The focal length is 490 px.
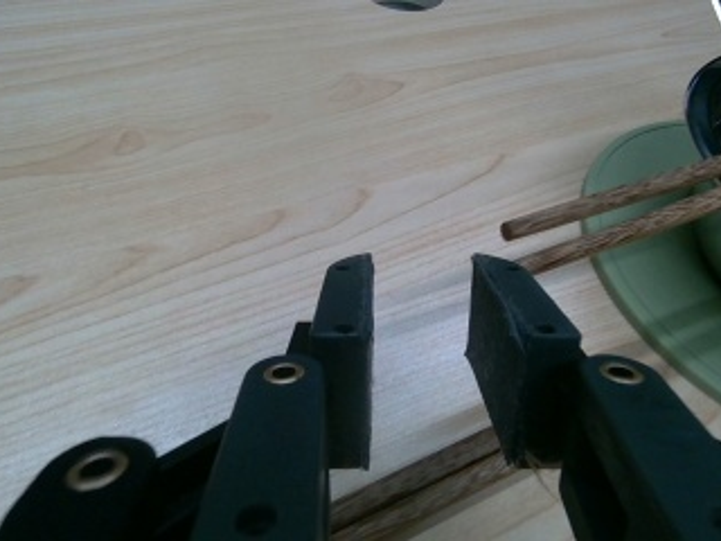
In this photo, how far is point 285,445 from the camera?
0.058 metres

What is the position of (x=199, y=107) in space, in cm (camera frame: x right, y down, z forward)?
(-7.2, -7.3, 21.9)

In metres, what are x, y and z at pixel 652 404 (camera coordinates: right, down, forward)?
(0.038, 0.018, 0.063)

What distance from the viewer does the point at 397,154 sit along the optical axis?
0.208 meters

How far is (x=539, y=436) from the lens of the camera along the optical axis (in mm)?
78

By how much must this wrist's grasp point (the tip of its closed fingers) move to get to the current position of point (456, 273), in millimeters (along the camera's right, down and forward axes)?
(21, -6, 59)

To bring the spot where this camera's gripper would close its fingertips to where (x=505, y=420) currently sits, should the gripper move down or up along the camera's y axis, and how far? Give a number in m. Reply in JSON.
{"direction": "down", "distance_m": 0.018}

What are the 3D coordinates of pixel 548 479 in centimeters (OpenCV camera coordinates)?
(5.1, 5.7, 13.2)

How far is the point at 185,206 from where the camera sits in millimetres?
184

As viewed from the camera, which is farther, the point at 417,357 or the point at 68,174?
the point at 68,174

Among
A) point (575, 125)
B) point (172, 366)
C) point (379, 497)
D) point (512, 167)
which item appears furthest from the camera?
point (575, 125)

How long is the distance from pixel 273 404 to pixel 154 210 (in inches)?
5.50

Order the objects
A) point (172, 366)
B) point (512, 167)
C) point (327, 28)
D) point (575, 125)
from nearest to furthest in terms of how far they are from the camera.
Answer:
point (172, 366)
point (512, 167)
point (575, 125)
point (327, 28)

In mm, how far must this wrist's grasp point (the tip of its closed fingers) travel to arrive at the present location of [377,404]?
44

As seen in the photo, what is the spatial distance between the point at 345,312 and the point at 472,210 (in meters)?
0.121

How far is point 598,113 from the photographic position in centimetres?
23.5

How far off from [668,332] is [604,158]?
0.087 metres

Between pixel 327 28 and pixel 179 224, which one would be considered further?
pixel 327 28

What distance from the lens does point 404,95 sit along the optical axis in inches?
9.21

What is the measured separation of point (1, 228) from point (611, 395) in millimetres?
195

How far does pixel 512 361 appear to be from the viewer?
0.080m

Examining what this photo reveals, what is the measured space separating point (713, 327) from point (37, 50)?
1.019ft

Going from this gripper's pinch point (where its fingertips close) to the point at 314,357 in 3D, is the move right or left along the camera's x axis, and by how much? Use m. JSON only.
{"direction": "left", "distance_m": 0.020}

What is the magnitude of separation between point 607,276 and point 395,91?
5.13 inches

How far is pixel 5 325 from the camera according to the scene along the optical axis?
5.95 inches

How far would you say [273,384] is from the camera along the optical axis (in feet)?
0.226
